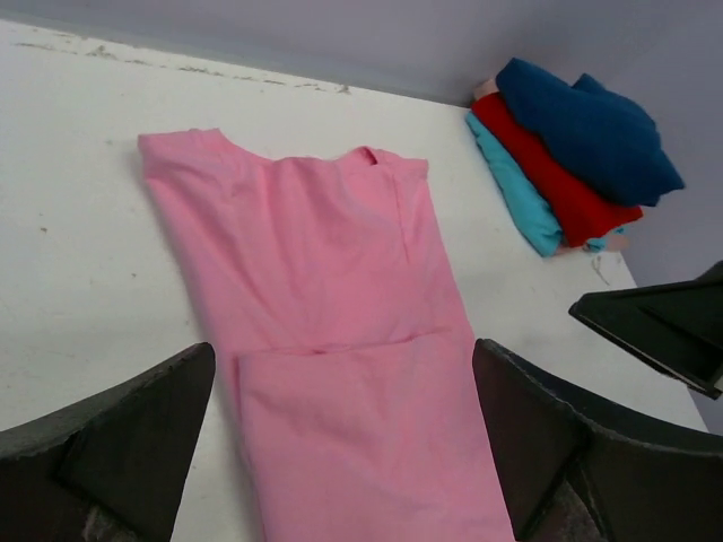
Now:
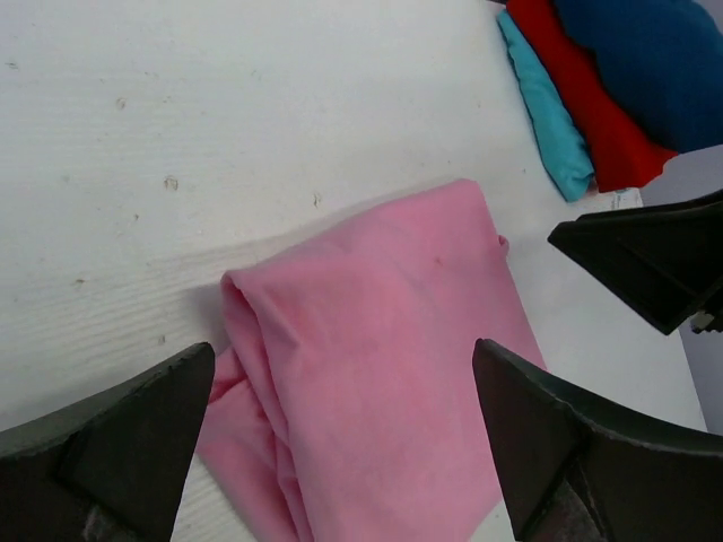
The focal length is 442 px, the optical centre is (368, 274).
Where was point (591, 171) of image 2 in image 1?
[558, 228]
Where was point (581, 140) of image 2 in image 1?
[545, 203]
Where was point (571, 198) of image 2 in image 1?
[545, 253]
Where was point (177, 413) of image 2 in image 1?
on the gripper
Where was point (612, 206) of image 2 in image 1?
[592, 265]
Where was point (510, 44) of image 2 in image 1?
[477, 135]
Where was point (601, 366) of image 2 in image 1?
hidden
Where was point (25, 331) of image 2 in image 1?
[96, 304]
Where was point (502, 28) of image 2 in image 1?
[470, 125]
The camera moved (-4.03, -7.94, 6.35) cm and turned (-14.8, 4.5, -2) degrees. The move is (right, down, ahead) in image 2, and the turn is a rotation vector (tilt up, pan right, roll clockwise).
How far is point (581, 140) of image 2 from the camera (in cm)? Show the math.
In image 1: (545, 203)
Lens distortion: small
With the camera's turn undone = (545, 203) rotated by (14.8, -4.5, 2) degrees = (522, 88)
Parallax in x = 522 - 581 = -59 px
Pixels from centre = 522 - 368 = 154 px
Depth = (focal length · move right - pixels from centre · move ahead) / parallax = (442 · (-4.03) - 154 · 6.35) / (-59) = (-1781.26 - 977.9) / (-59) = -2759.16 / (-59) = 46.8 cm
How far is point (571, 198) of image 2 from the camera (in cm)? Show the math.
In image 1: (545, 253)
Lens distortion: small
With the camera's turn undone = (545, 253) rotated by (14.8, -4.5, 2) degrees = (515, 143)
Parallax in x = 515 - 571 = -56 px
Pixels from centre = 515 - 368 = 147 px
Depth = (focal length · move right - pixels from centre · move ahead) / parallax = (442 · (-4.03) - 147 · 6.35) / (-56) = (-1781.26 - 933.45) / (-56) = -2714.71 / (-56) = 48.5 cm
